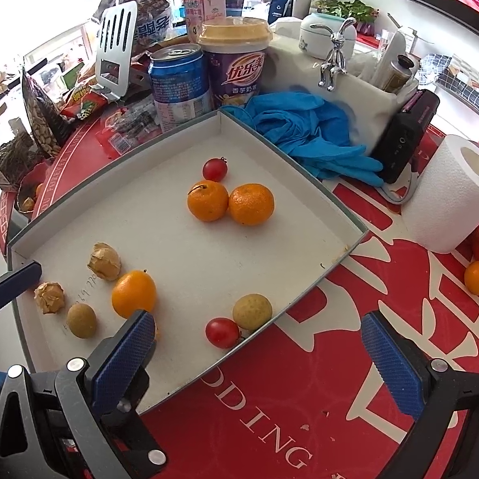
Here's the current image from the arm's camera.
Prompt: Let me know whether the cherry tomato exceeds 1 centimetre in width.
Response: Yep.

